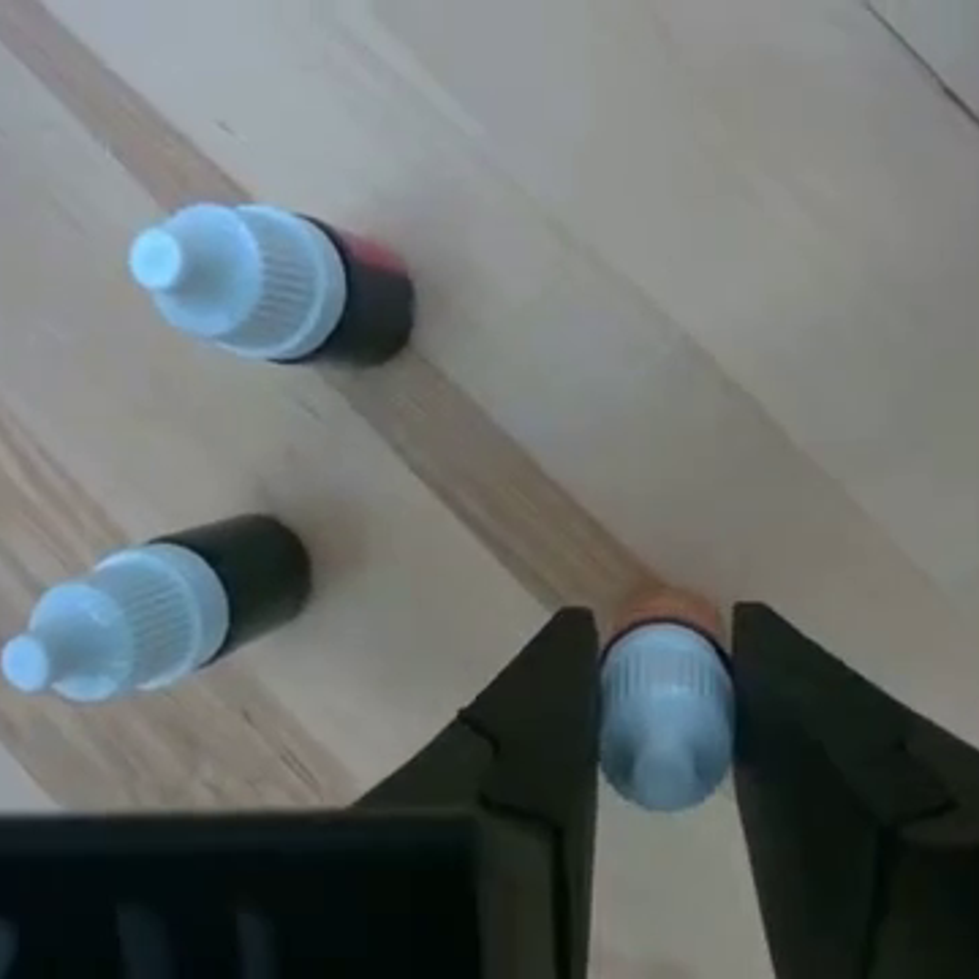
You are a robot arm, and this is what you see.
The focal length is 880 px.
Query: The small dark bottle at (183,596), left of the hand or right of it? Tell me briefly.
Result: Confirmed: left.
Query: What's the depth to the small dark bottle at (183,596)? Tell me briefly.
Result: That's 11.1 cm.
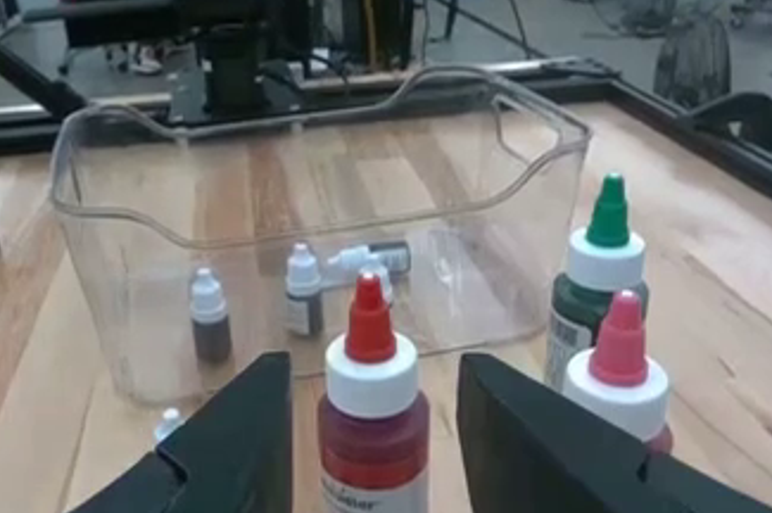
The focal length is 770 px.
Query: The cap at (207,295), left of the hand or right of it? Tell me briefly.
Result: Confirmed: left.
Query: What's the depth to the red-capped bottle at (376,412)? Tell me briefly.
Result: That's 22.0 cm.
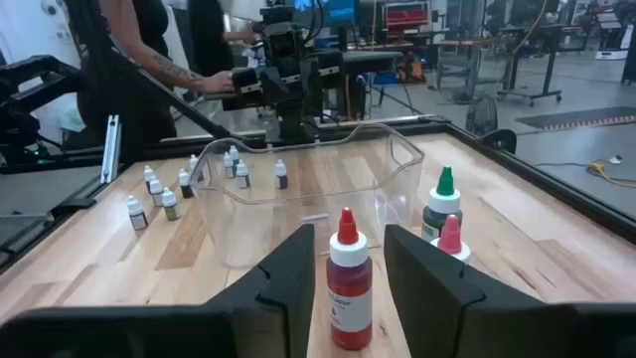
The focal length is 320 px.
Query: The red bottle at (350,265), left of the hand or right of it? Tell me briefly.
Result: Confirmed: right.
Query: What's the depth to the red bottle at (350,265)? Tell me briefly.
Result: That's 22.4 cm.
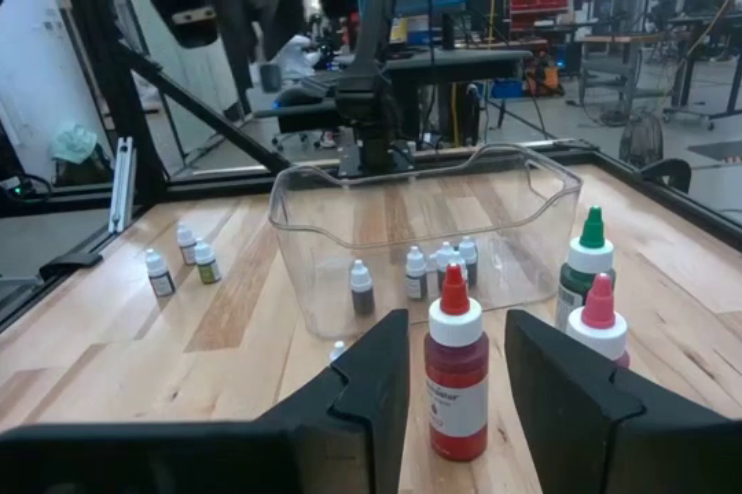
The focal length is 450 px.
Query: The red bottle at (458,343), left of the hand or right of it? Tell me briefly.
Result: Confirmed: right.
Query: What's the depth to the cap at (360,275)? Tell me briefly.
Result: That's 31.9 cm.
